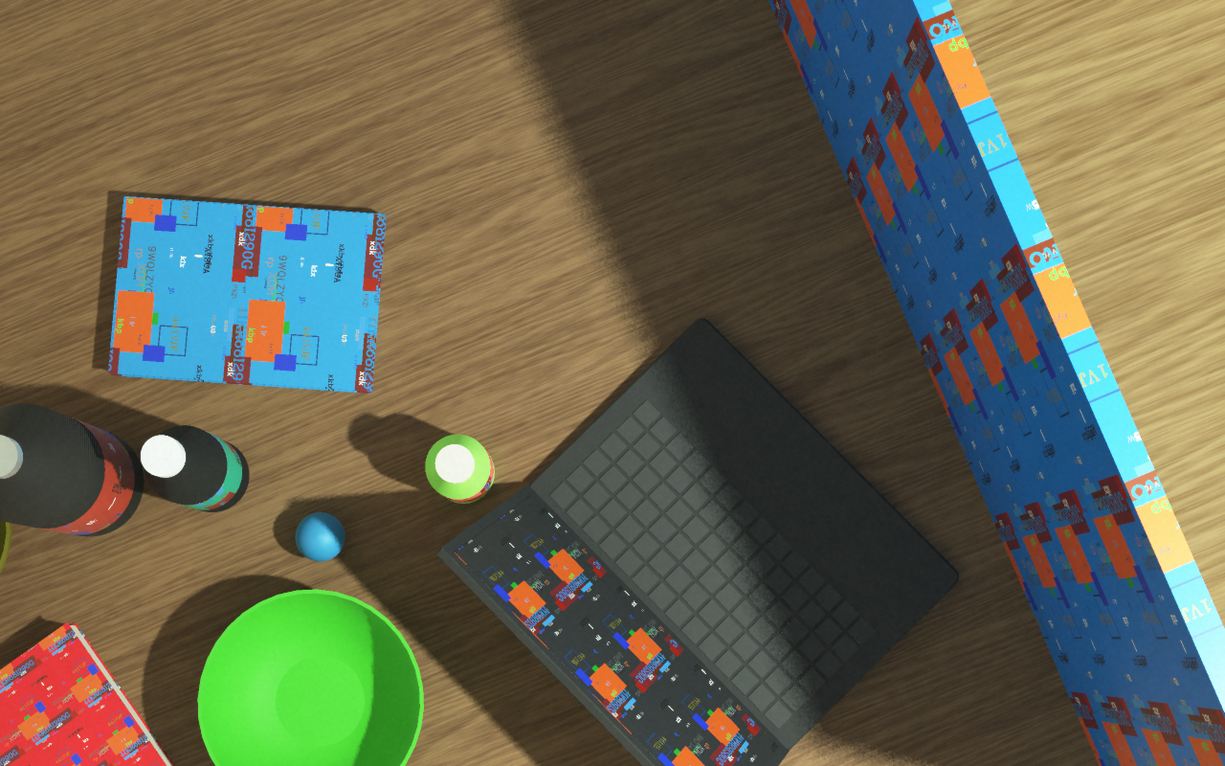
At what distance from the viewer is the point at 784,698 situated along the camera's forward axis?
2.055 metres

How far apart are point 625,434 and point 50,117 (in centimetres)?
54.6

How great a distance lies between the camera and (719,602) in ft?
6.772

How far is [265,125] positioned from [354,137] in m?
0.075

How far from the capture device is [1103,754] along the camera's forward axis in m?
2.014

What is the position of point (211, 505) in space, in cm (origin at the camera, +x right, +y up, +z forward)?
(-31.6, -9.6, 201.5)

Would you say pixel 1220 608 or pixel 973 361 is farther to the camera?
pixel 1220 608

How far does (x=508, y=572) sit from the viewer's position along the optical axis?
194.7 centimetres

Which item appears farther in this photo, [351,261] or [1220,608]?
[1220,608]

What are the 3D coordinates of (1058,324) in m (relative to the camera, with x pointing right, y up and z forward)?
(0.270, 0.036, 1.543)

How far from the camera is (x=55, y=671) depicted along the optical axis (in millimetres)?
2043

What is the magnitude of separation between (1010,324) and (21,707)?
2.855 ft

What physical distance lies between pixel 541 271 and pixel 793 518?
0.951ft

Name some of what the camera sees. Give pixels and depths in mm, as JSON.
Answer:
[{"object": "bowl", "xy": [310, 686], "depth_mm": 2068}, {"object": "book", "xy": [247, 294], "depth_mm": 2085}]

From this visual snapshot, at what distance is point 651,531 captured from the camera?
2069mm

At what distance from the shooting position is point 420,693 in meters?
2.006

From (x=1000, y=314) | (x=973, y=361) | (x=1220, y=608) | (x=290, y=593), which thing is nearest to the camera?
(x=1000, y=314)

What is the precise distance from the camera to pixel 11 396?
82.57 inches
